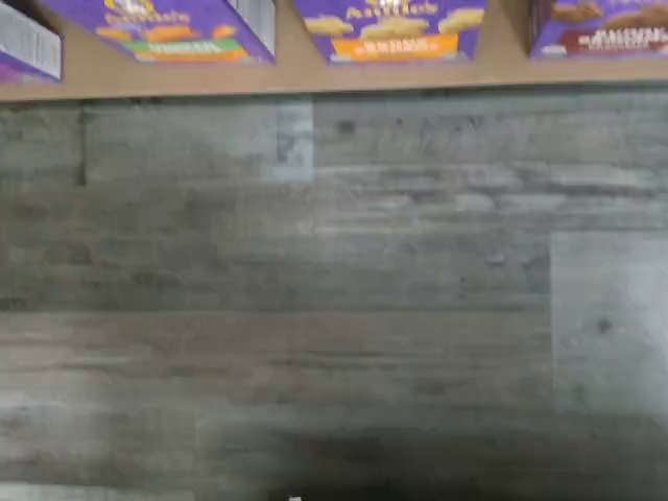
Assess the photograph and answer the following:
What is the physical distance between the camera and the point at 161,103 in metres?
0.71

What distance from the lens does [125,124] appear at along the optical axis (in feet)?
2.34

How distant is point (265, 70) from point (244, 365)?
31.6cm

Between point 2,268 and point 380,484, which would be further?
point 2,268

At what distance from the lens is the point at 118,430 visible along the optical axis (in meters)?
0.72

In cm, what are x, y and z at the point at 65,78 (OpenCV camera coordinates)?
(-28.2, -18.6, 64.4)

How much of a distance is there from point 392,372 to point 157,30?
40.4 centimetres

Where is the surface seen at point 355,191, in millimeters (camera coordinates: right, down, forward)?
(13, -76, 682)

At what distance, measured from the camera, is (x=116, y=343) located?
72.2 cm

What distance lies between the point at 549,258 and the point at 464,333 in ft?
0.38

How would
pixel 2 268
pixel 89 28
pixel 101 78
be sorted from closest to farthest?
pixel 89 28 → pixel 101 78 → pixel 2 268

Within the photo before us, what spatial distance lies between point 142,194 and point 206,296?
0.14 meters

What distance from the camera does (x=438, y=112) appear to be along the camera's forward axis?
0.67m

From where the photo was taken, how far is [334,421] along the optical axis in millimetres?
690

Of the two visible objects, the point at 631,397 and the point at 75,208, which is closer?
the point at 631,397

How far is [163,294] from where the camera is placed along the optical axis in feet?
2.34

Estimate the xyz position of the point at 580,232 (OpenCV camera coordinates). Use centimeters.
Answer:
(24.5, -3.1, 65.1)

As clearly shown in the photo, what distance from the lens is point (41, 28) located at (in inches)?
23.79

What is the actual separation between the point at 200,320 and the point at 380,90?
1.047 ft

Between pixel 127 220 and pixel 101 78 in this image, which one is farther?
pixel 127 220

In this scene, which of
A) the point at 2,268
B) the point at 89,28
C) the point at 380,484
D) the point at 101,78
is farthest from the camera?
the point at 2,268

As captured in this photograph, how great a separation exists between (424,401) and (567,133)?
1.042 feet

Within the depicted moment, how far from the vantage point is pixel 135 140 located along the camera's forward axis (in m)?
0.71
